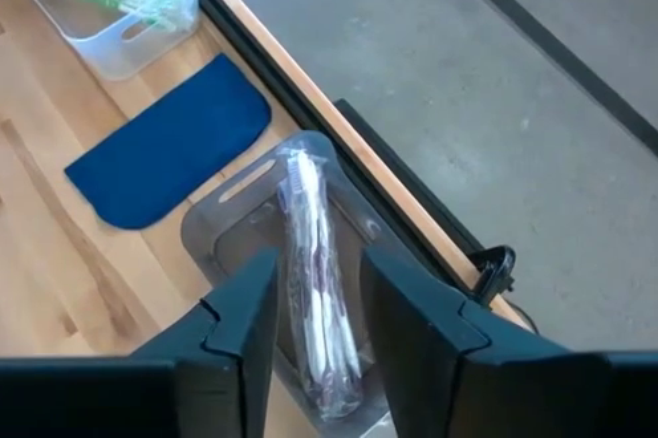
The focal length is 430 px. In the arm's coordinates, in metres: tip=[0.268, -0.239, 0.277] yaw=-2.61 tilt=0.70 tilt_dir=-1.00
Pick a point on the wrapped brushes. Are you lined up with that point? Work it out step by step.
Wrapped brushes: pixel (315, 266)
Where the gripper would land if lowered vertically: (309, 321)
Offset right in the picture ≈ 0.005 m
Offset up in the picture ≈ 0.041 m
Picture right, in the arm's axes = (cos(yaw), sin(yaw)) = (cos(-2.61), sin(-2.61)) = (-0.862, -0.507)
Picture up, in the arm's axes = (-sin(yaw), cos(yaw)) = (0.507, -0.862)
Move = offset right × picture right + offset up × picture up = 0.005 × (-0.862, -0.507) + 0.041 × (0.507, -0.862) = (0.016, -0.038) m
Goal = tip + move = (0.268, -0.239) + (0.016, -0.038) = (0.284, -0.277) m
Distance to move = √(0.016² + (-0.038)²) = 0.041 m
Lined up (within 0.02 m)? 0.041 ≥ 0.02, so no
